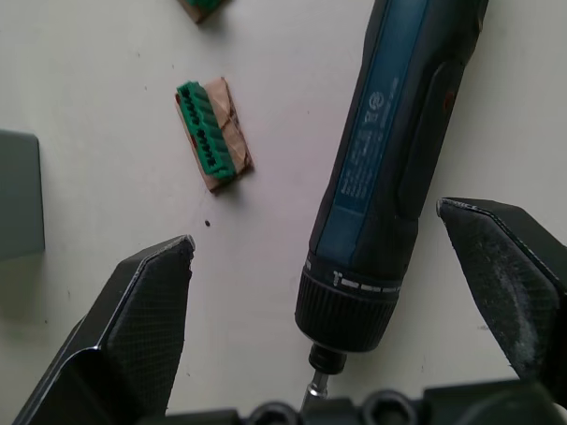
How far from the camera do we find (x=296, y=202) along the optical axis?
0.157m

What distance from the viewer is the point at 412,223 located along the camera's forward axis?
0.124m

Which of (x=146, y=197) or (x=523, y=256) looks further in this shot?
(x=146, y=197)

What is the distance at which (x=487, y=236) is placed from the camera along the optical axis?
79 millimetres

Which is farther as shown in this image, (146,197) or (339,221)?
(146,197)

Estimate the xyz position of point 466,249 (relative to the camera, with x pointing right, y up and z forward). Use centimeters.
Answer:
(4.5, -0.9, 9.0)

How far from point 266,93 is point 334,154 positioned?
0.131 ft

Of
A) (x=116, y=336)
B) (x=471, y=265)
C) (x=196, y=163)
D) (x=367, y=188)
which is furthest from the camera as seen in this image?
(x=196, y=163)

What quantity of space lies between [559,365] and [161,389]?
0.242 feet

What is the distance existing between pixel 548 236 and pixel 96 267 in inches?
7.68

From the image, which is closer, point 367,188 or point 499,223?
point 499,223

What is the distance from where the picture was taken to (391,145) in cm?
11.6

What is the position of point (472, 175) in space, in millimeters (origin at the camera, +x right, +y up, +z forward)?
(71, 14, 135)

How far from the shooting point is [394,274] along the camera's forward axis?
0.126 m

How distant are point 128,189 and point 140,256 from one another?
0.371 feet

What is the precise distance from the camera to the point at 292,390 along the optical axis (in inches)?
6.36

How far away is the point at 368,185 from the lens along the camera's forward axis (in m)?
0.119

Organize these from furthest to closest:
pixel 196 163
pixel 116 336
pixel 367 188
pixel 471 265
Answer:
pixel 196 163
pixel 367 188
pixel 471 265
pixel 116 336

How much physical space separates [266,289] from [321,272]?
44mm

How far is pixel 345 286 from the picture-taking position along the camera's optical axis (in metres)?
0.125

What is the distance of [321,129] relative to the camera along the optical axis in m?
0.151

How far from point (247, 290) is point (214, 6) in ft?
0.419

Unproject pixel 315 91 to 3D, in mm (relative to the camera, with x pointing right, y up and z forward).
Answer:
(13, 50, 151)
